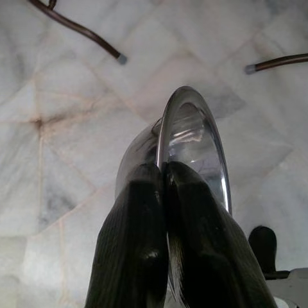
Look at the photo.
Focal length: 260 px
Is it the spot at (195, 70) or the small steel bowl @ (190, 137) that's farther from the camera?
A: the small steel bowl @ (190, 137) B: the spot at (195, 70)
B
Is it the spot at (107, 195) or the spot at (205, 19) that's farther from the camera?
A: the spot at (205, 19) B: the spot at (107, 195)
A
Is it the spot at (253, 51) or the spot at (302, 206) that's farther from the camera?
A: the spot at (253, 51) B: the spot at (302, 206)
A
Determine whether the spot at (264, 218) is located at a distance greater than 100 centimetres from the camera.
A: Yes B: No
B
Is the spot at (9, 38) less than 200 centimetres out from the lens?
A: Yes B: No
A
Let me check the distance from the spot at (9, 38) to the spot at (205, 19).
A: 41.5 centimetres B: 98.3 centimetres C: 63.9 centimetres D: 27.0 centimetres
C
